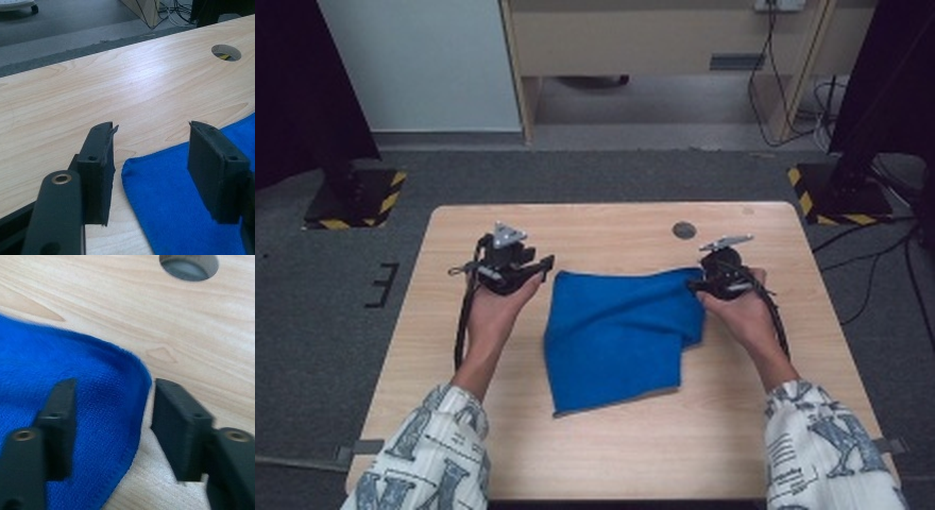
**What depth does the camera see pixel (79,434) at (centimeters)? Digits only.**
11.4

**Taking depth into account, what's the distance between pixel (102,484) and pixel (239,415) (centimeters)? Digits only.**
9.3

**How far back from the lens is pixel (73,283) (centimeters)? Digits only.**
18.0

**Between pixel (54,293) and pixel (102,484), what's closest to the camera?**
pixel (102,484)

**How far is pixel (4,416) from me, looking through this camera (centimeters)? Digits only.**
11.6

